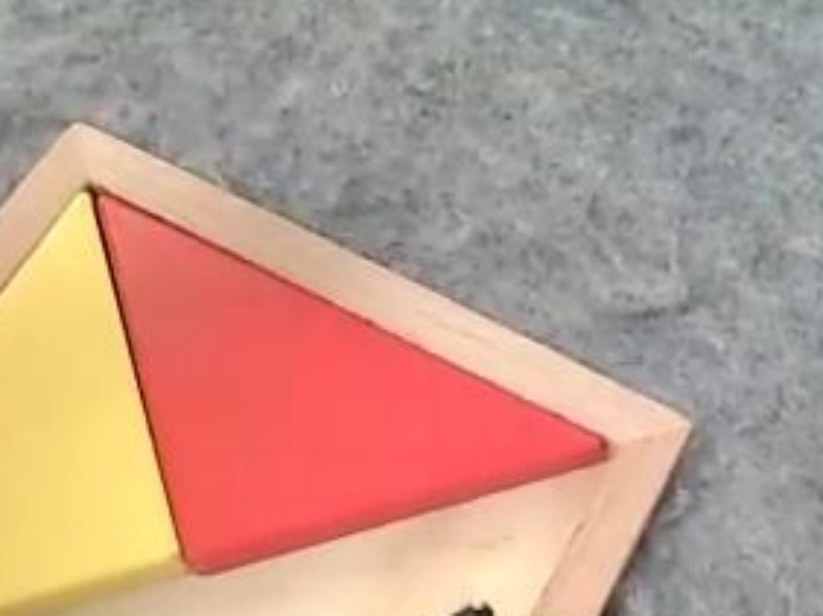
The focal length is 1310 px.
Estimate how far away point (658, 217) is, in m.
0.244
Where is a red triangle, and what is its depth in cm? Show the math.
Location: (302, 424)
Edges: (229, 567), (355, 316)
Span in pixels = sqrt((355 - 229)^2 + (567 - 316)^2) = 281 px
Actual span ≈ 4.6 cm
Depth = focal length * actual span / span in pixels = 1310 * 4.6 / 281 = 21.4 cm
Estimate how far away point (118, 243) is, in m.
0.222
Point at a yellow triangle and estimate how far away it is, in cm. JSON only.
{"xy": [10, 497], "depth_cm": 20.4}
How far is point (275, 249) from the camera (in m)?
0.224
